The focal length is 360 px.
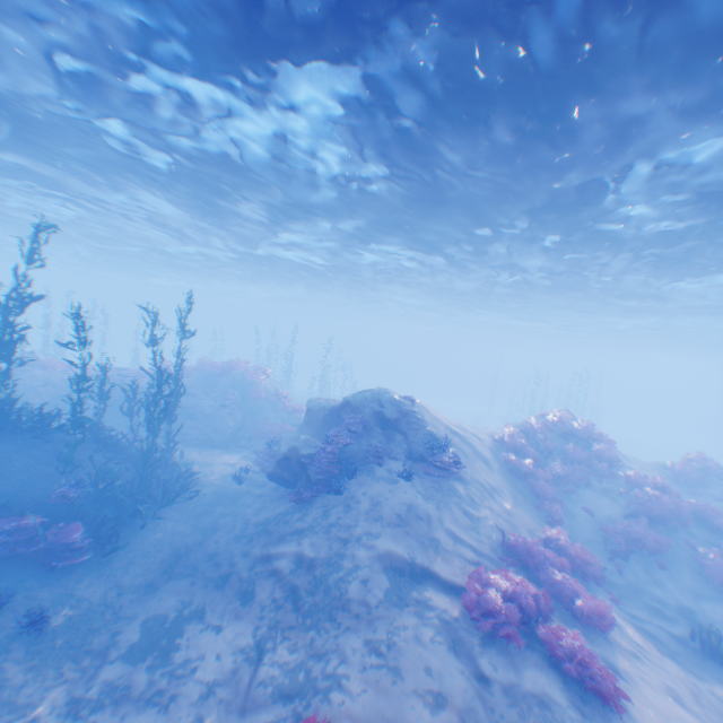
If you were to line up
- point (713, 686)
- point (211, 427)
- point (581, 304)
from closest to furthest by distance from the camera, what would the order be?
point (713, 686) < point (211, 427) < point (581, 304)

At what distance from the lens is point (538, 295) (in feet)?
94.4

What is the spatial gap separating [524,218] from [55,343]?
36270 mm

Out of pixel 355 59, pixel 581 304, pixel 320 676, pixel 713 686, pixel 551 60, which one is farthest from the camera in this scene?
pixel 581 304

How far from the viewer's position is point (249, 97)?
10.1m

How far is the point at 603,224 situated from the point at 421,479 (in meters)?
12.8

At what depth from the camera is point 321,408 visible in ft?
53.3

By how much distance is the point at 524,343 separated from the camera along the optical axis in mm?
69688

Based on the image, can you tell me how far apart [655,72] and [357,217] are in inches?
474

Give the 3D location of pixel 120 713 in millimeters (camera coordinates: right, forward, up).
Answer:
(-4337, 6500, -6327)

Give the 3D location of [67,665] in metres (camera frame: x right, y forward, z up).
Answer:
(-5.81, 7.14, -6.01)

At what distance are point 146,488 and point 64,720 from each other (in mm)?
6712

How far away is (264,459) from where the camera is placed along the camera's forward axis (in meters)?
15.6

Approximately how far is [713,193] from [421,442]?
12470 mm

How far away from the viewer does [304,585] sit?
862 cm

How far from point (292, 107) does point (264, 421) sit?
15801mm

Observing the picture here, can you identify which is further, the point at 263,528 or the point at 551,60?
the point at 263,528

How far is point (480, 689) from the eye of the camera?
6.61m

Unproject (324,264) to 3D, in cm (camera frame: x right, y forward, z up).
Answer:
(-288, 2836, 758)

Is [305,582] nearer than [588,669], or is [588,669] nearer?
[588,669]

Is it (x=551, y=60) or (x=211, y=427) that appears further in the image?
(x=211, y=427)

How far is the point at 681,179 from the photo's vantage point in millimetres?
11141

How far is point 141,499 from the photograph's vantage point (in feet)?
37.5
